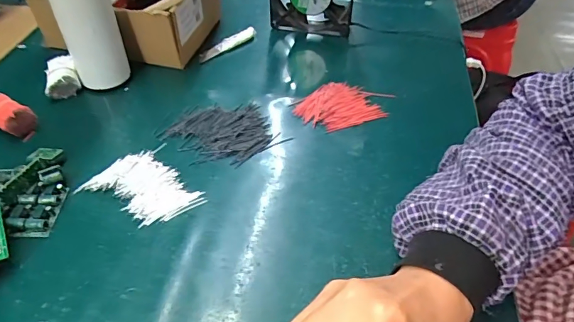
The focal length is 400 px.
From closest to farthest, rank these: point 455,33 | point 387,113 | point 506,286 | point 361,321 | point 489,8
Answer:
1. point 361,321
2. point 506,286
3. point 387,113
4. point 455,33
5. point 489,8

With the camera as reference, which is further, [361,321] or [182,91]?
[182,91]

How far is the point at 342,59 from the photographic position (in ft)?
1.916

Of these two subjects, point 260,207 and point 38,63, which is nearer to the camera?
point 260,207

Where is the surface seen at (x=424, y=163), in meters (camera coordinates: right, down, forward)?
(0.138, 0.003, 0.413)

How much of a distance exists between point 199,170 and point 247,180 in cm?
5.1

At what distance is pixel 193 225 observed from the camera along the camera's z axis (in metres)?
0.364

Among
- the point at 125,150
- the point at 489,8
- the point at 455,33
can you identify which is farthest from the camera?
the point at 489,8

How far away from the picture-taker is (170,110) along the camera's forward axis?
1.551ft

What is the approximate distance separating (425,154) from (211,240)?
23.4 centimetres

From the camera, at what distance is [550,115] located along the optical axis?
322 millimetres

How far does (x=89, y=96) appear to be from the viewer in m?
0.492

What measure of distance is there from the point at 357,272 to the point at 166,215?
0.177 m

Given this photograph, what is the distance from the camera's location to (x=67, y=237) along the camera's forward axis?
0.353 m

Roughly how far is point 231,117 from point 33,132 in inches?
8.72

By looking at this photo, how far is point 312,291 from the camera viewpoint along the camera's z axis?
1.056 feet

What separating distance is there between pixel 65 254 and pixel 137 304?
8.6 centimetres

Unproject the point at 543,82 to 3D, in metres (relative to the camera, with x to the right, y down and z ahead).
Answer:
(0.214, -0.066, 0.346)

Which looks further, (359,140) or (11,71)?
(11,71)

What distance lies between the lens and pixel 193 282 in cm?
32.6

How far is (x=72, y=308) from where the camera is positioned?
0.307 m

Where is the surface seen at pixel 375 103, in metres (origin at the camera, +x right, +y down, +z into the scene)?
(0.105, -0.068, 0.487)

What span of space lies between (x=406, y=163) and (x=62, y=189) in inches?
13.36
